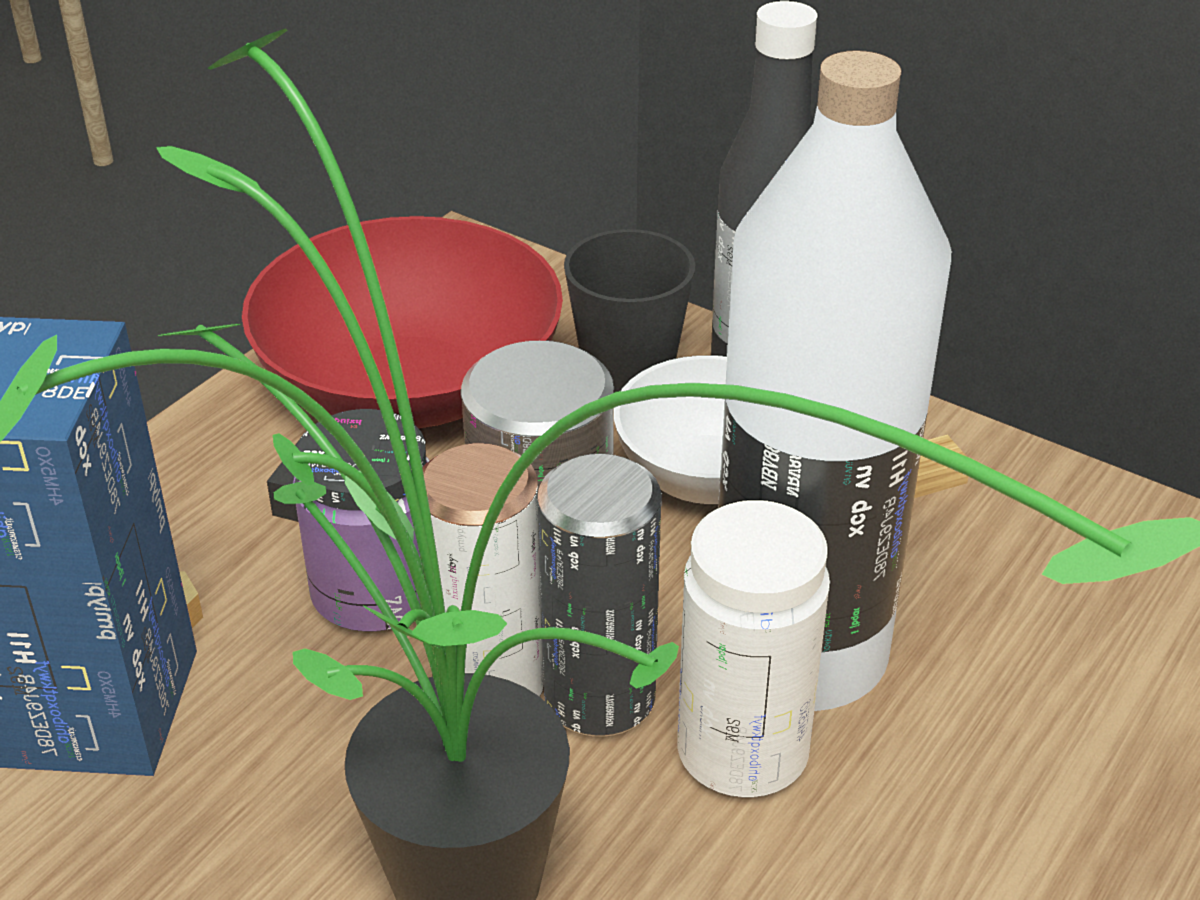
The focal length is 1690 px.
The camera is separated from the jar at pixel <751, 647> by 69.6 cm.
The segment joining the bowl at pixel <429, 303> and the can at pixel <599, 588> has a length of 36.6 cm.
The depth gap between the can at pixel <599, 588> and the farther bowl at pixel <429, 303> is 31.7 cm.
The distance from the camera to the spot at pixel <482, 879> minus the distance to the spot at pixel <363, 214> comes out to -172.7 cm.
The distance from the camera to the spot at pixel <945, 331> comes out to 127.5 cm.
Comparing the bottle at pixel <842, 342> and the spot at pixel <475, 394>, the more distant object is the spot at pixel <475, 394>.
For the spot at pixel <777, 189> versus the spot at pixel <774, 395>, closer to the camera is the spot at pixel <774, 395>.
